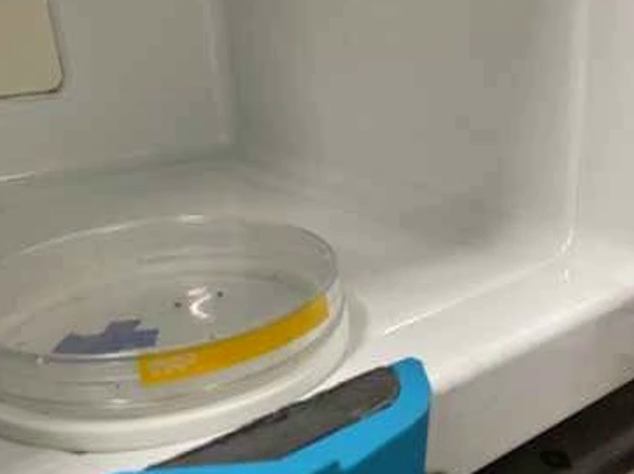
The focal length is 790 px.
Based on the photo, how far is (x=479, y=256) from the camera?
0.871 feet

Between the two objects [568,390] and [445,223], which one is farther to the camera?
[445,223]

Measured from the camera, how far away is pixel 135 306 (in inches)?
8.96

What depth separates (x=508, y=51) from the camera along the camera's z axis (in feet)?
0.871

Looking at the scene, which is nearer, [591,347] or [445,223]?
[591,347]

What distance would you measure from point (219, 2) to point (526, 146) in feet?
0.610

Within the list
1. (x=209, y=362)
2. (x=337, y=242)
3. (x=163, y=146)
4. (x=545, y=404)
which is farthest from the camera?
(x=163, y=146)

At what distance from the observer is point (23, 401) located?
17.6 centimetres

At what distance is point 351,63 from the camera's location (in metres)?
0.332

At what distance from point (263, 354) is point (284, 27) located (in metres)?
0.219

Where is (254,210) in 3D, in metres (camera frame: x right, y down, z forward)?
(-0.025, -0.011, 0.326)

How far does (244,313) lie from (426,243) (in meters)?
0.087

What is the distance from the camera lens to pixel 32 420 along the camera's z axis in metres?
0.173

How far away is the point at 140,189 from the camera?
358mm

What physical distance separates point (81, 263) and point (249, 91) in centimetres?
17.7

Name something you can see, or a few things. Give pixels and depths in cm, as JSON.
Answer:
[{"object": "yellow strip label", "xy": [239, 348], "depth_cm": 17.2}]

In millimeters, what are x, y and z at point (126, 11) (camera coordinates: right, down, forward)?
(-84, -100, 372)

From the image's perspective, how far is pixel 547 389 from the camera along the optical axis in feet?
0.711
